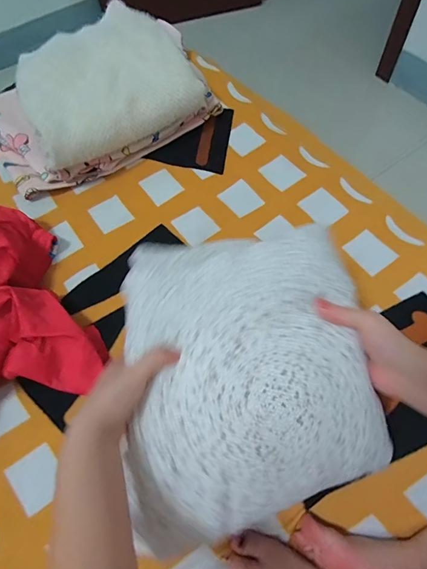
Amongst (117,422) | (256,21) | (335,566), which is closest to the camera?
(117,422)

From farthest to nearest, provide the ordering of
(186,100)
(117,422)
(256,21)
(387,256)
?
(256,21) > (186,100) > (387,256) > (117,422)

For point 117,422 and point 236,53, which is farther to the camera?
point 236,53

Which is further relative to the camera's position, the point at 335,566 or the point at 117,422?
the point at 335,566

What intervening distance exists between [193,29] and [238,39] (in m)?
0.22

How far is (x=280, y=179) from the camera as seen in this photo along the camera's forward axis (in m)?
0.64

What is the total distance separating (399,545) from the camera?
39.7 centimetres

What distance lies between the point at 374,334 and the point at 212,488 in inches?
8.19

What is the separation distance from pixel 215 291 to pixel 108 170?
0.42 m

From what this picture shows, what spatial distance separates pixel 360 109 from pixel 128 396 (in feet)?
5.53

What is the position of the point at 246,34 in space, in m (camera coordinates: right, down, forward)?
(0.155, -1.147, 1.633)

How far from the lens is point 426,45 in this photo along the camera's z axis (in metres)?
1.25

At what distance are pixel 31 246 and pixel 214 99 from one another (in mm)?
444

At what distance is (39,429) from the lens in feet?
1.53

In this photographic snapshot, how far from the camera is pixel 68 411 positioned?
476 millimetres

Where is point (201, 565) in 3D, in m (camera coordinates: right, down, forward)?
(-0.014, 0.328, 0.406)

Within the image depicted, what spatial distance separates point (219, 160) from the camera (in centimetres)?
66.0

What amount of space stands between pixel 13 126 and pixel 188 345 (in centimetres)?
60.0

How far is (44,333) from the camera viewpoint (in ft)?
1.56

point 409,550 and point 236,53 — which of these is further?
point 236,53

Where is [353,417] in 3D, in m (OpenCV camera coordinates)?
(0.138, 0.131, 0.341)

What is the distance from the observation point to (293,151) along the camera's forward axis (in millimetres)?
663

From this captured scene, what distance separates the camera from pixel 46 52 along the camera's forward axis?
0.63 meters
